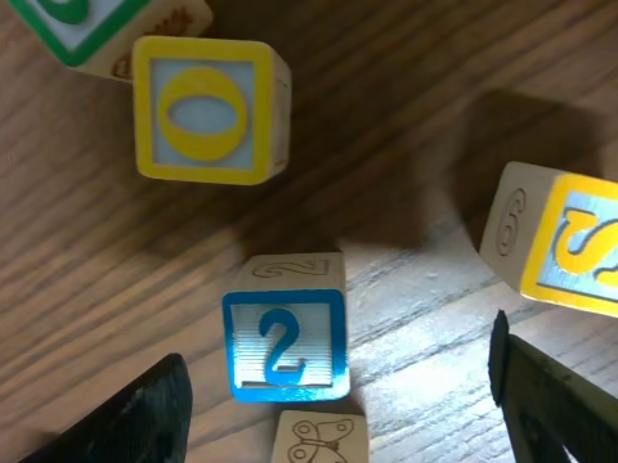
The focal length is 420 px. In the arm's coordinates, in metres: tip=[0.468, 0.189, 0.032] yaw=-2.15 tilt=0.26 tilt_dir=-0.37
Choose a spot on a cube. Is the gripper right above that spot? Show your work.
Cube: at (285, 301)
Spot straight below the gripper: (331, 365)
Error right in the image: about -0.012 m
Error up in the image: about 0.016 m
Image right, in the arm's axes = (cos(yaw), sin(yaw)) = (cos(-2.15), sin(-2.15)) = (-0.547, -0.837)
Image up, in the arm's axes = (-sin(yaw), cos(yaw)) = (0.837, -0.547)
Move = error right * image right + error up * image up = -0.012 * (-0.547, -0.837) + 0.016 * (0.837, -0.547) = (0.020, 0.001) m
Goal = tip + move = (0.468, 0.189) + (0.020, 0.001) = (0.488, 0.190) m
Distance to move = sqrt(0.020^2 + 0.001^2) = 0.02002 m
Lined up (within 0.02 m)? 0.02002 >= 0.02, so no
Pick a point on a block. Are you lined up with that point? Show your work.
Block: at (582, 230)
Spot straight below the gripper: (331, 365)
Error right in the image: about 0.055 m
Error up in the image: about 0.034 m
Image right, in the arm's axes = (cos(yaw), sin(yaw)) = (cos(-2.15), sin(-2.15)) = (-0.547, -0.837)
Image up, in the arm's axes = (-sin(yaw), cos(yaw)) = (0.837, -0.547)
Move = error right * image right + error up * image up = 0.055 * (-0.547, -0.837) + 0.034 * (0.837, -0.547) = (-0.002, -0.065) m
Goal = tip + move = (0.468, 0.189) + (-0.002, -0.065) = (0.466, 0.124) m
Distance to move = sqrt((-0.002)^2 + (-0.065)^2) = 0.065 m
Lined up (within 0.02 m)? 0.065 >= 0.02, so no
